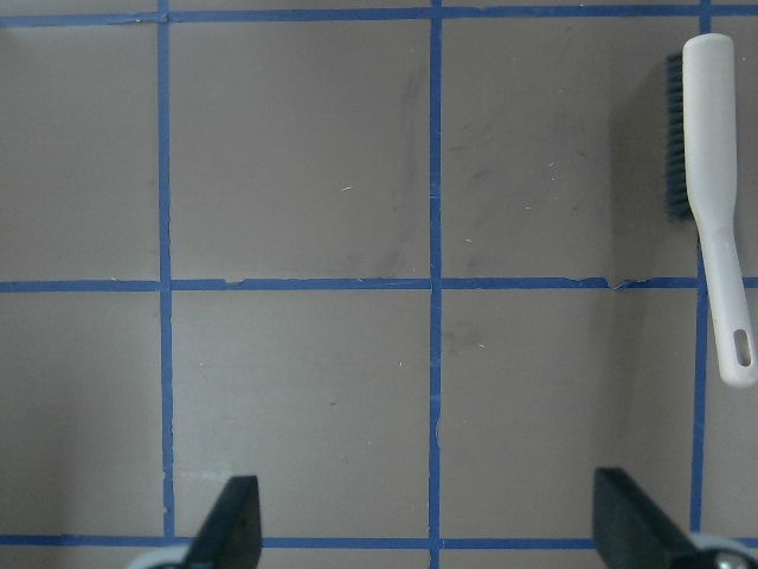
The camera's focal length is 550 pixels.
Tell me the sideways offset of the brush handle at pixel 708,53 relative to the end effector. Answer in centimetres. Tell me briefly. Best guess: 24.2 cm to the right.
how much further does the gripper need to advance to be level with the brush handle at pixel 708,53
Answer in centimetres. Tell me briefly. Approximately 29.4 cm.
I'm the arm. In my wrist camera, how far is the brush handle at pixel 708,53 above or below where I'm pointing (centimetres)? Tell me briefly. 21.1 cm up relative to the gripper axis.
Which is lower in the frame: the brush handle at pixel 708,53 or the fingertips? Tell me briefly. In the frame, the fingertips appear lower than the brush handle at pixel 708,53.
